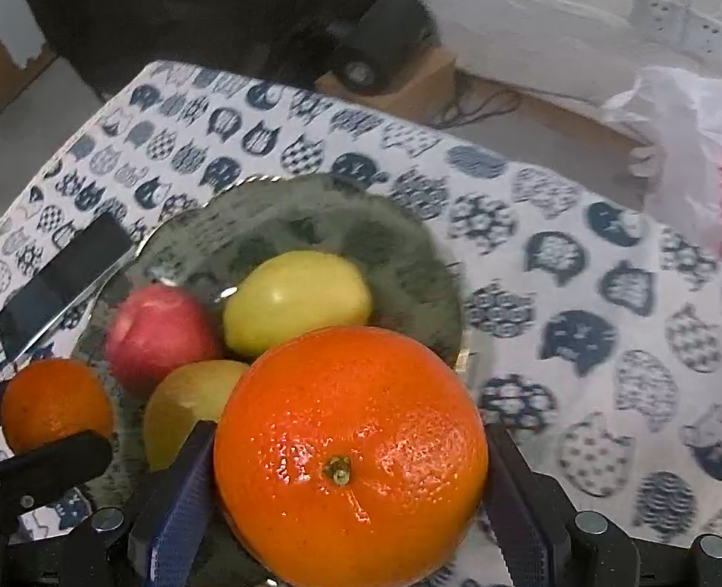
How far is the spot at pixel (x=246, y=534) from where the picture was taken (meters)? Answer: 0.084 m.
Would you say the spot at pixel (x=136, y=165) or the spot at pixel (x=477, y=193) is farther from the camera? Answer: The spot at pixel (x=136, y=165).
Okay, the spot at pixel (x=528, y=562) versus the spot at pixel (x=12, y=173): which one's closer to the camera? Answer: The spot at pixel (x=528, y=562).
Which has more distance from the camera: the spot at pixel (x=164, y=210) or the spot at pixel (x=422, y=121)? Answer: The spot at pixel (x=422, y=121).
